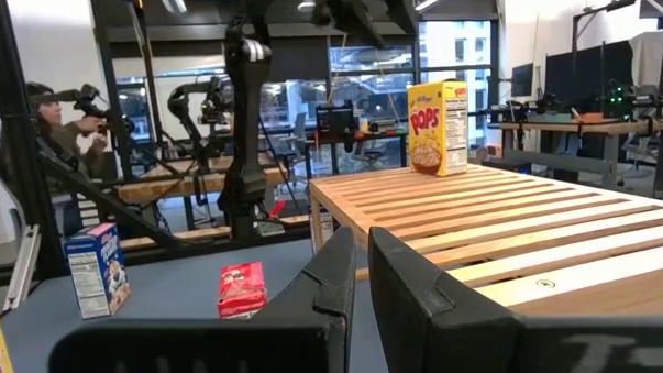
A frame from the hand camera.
- pixel (490, 101) distance from lens: 15 ft
- pixel (69, 25) depth (from camera): 11 ft
- distance camera to pixel (455, 29): 14 ft
